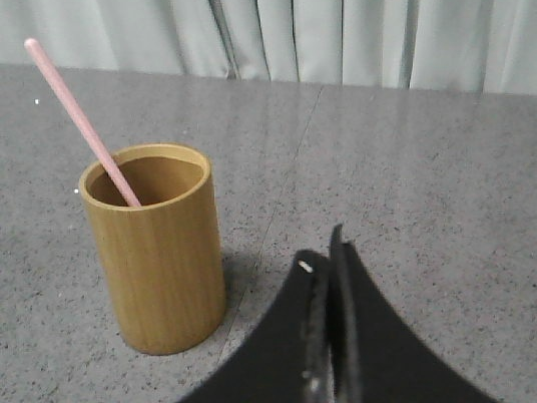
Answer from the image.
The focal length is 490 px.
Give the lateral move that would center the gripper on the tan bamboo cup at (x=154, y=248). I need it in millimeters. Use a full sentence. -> To be in line with the tan bamboo cup at (x=154, y=248), the fingertips should slide 106 mm to the left.
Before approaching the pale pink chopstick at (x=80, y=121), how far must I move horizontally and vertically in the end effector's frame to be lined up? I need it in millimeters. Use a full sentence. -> The alignment correction needed for the pale pink chopstick at (x=80, y=121) in the gripper frame is 158 mm to the left and 25 mm down.
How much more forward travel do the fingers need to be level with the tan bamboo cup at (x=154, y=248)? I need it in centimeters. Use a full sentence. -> The along-axis distance from the fingertips to the tan bamboo cup at (x=154, y=248) works out to 16.9 cm.
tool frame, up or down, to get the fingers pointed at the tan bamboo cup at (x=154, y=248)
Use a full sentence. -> For pointing at the tan bamboo cup at (x=154, y=248), the required vertical shift in gripper coordinates is down.
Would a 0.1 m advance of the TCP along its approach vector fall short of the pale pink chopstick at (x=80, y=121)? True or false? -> true
